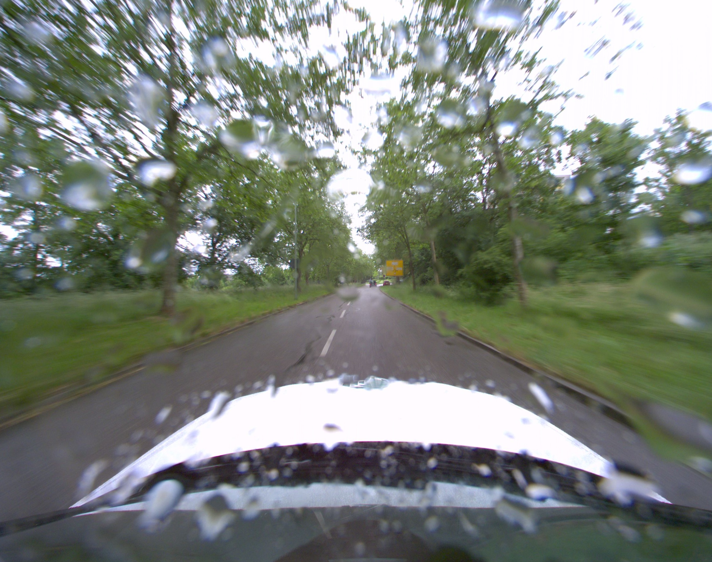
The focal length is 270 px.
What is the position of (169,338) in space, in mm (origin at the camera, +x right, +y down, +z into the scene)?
(-4716, 1444, 6555)

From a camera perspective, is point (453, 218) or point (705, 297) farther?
point (453, 218)

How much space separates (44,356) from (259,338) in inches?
160

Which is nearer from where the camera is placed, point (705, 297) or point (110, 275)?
point (705, 297)

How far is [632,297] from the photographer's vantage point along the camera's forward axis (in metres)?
5.87

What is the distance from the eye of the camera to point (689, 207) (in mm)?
20960

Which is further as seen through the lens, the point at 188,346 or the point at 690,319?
the point at 188,346

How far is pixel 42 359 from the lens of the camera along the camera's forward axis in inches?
197

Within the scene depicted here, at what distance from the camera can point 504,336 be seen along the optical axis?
6.20m

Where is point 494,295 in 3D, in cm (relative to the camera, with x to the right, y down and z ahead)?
(598, 73, 1197)

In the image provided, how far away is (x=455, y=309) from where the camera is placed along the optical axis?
37.3ft

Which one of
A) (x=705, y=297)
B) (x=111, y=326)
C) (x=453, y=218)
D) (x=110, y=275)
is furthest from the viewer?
(x=110, y=275)

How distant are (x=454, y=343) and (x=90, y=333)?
9.64 m

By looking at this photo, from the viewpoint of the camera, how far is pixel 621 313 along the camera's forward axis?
6.07m

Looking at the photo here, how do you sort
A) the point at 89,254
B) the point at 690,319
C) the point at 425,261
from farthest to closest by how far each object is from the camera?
the point at 425,261, the point at 89,254, the point at 690,319

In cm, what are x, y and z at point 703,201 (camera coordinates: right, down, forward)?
(2491, -561, 1938)

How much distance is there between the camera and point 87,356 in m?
4.90

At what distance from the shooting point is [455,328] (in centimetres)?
818

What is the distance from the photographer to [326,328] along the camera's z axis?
29.2ft

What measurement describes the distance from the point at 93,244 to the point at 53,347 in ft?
100

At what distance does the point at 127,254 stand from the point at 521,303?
3533 cm

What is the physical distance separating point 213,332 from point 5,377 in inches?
166

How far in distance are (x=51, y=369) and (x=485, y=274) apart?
14006 millimetres
